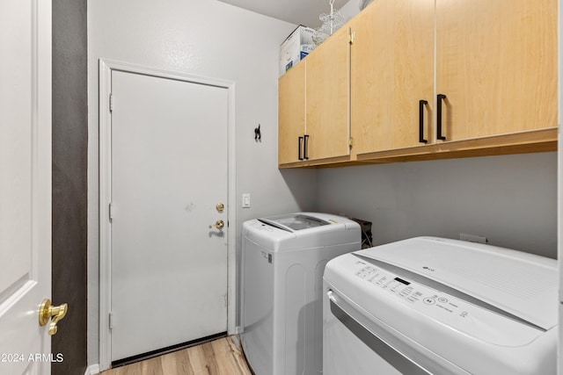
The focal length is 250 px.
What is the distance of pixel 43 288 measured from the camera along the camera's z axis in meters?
0.68

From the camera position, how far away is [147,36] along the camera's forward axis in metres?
1.78

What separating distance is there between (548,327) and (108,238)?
209 cm

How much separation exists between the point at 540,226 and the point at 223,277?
6.30 ft

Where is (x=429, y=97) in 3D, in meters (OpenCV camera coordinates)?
(0.57, -0.35, 0.96)

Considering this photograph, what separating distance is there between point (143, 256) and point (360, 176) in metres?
1.70

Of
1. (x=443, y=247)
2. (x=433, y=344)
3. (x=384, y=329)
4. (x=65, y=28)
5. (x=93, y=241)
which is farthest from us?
(x=93, y=241)

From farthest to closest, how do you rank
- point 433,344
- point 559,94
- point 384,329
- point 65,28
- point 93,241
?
point 93,241, point 65,28, point 384,329, point 433,344, point 559,94

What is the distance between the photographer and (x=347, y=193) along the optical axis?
6.65 feet

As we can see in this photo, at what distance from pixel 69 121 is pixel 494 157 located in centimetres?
210

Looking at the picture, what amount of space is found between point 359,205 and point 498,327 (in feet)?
4.59

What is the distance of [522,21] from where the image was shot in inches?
28.3

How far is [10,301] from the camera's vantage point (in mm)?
510

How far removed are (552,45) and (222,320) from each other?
233cm

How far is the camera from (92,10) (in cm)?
164

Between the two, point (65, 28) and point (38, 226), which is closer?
point (38, 226)

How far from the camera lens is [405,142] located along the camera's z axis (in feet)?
3.44

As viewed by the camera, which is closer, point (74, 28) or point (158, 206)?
point (74, 28)

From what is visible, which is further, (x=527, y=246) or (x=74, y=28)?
(x=74, y=28)

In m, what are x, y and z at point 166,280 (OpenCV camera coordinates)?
(-0.86, 0.70, 1.85)

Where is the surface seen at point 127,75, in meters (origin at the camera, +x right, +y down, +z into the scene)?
(-1.07, -0.78, 1.73)

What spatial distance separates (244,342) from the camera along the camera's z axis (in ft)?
5.95

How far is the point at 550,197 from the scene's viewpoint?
0.96 m
